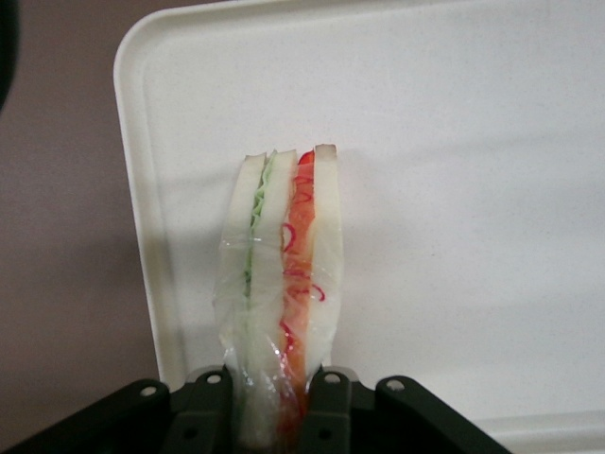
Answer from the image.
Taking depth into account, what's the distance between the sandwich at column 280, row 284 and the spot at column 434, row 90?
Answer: 14.0 cm
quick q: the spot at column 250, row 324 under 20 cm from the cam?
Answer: yes
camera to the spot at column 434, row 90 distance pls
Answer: 20.0 cm
